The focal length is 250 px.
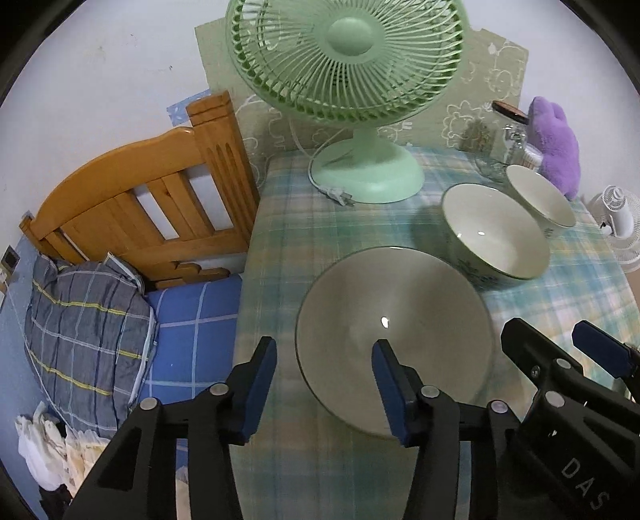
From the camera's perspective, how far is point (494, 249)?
22.6cm

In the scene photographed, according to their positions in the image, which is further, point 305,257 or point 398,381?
point 305,257

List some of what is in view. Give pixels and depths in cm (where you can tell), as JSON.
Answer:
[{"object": "largest bowl", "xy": [394, 340]}, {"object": "wooden headboard", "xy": [140, 200], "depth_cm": 44.9}, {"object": "pillow", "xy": [84, 332]}]

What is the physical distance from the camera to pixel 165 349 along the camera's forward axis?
0.517 meters

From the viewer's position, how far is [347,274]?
0.168 m

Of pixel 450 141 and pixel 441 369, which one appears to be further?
pixel 450 141

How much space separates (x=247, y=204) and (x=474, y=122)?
497mm

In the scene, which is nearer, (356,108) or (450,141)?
(356,108)

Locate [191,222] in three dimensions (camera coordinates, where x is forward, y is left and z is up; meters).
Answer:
(0.507, 0.308, 0.134)

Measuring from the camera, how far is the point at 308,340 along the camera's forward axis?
0.142 meters

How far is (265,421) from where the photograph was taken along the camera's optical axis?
174 millimetres

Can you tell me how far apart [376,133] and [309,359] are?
0.999 ft

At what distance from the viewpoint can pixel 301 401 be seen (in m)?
0.183

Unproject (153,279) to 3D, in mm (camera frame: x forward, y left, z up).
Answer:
(680, 566, -2)

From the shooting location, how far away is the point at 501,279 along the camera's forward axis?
16.1cm

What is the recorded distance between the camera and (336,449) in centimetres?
15.9

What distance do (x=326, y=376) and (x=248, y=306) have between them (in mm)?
129

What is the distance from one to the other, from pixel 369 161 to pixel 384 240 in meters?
0.137
